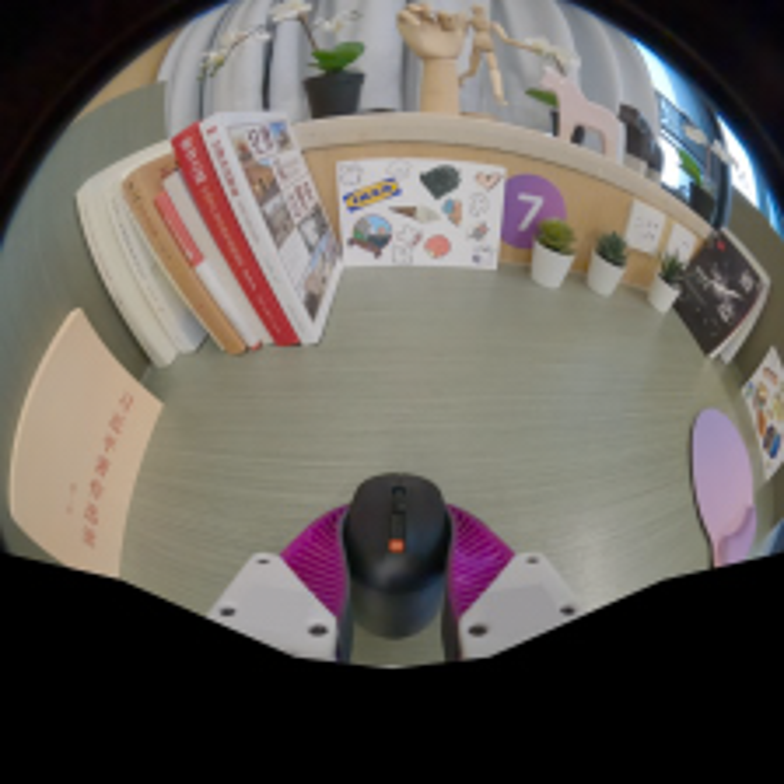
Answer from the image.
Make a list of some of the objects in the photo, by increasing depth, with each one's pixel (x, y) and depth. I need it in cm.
- red and white book: [176, 208]; 16.7 cm
- red and white book: [218, 204]; 17.4 cm
- red and white book: [271, 190]; 21.0 cm
- small potted succulent: [554, 239]; 31.7 cm
- purple round sign: [530, 201]; 32.0 cm
- small potted succulent: [607, 267]; 32.9 cm
- sticker sheet: [393, 211]; 33.8 cm

